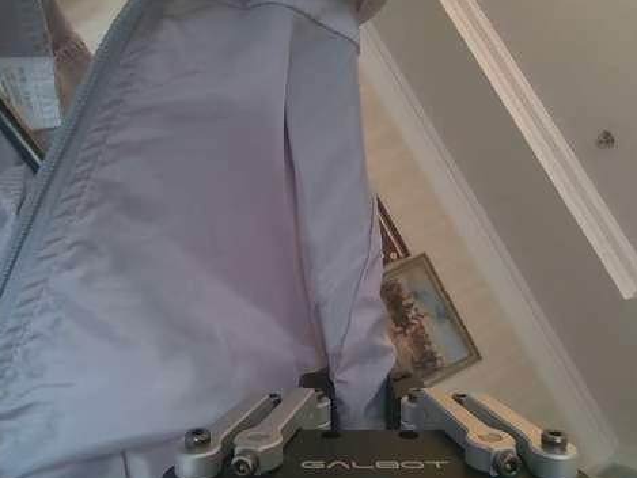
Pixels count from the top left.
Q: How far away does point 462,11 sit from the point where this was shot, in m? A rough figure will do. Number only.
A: 2.96
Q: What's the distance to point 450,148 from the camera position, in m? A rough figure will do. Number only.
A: 3.76
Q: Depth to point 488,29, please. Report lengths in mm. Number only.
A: 2897
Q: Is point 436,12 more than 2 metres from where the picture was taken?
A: yes
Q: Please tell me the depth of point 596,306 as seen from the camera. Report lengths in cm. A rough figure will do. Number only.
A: 294
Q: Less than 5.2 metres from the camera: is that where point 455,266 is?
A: yes
